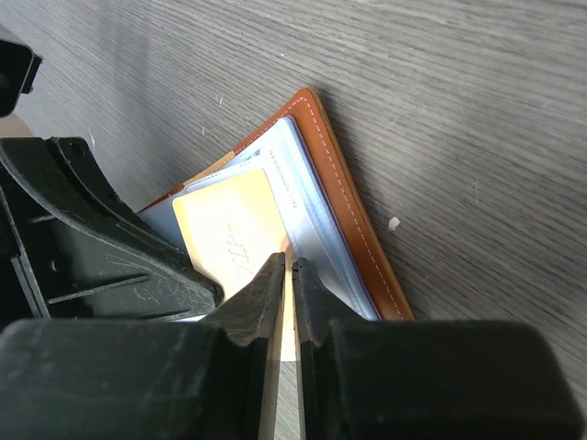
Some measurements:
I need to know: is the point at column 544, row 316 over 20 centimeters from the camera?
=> No
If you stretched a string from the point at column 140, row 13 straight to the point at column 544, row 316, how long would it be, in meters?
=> 0.235 meters
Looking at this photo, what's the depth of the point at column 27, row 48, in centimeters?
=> 17.6 centimeters
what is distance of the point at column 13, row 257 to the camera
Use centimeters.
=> 16.1 centimeters
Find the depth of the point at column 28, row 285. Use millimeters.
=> 163 millimeters
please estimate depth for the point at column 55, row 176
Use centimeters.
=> 16.9 centimeters
